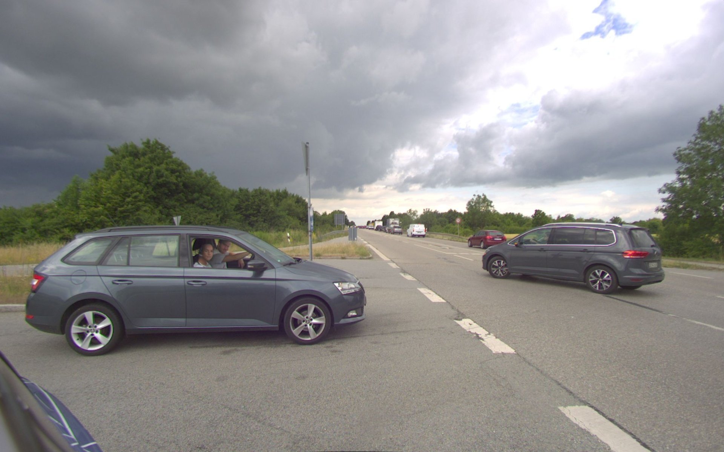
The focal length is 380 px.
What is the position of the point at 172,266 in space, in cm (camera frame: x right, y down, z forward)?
(-217, 48, 444)

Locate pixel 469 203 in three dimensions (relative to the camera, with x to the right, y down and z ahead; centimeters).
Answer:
(1642, -302, 5479)

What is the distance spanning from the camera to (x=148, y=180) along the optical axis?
110 ft

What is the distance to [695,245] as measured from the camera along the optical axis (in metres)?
22.2

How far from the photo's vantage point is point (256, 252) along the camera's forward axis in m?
4.74

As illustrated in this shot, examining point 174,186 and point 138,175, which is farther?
point 174,186

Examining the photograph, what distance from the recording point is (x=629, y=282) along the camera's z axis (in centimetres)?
836

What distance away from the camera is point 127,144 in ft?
115

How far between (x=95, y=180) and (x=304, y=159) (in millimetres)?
34664

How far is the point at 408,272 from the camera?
1233cm

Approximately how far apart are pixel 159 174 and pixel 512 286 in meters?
33.0

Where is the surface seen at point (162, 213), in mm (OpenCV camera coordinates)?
(-17674, -958, 34232)

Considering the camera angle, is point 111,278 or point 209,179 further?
point 209,179

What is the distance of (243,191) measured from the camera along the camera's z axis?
148 ft

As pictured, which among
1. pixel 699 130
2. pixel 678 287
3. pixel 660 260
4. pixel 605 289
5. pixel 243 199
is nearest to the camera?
pixel 660 260

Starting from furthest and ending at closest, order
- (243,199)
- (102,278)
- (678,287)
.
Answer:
(243,199) > (678,287) > (102,278)

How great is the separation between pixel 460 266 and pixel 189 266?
11523 mm

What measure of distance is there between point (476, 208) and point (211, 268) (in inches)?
2095

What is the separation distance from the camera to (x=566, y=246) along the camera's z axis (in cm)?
959

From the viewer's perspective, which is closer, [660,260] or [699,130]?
[660,260]

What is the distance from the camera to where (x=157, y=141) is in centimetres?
3599

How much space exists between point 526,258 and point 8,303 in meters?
11.5

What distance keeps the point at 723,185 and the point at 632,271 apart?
16.8 m
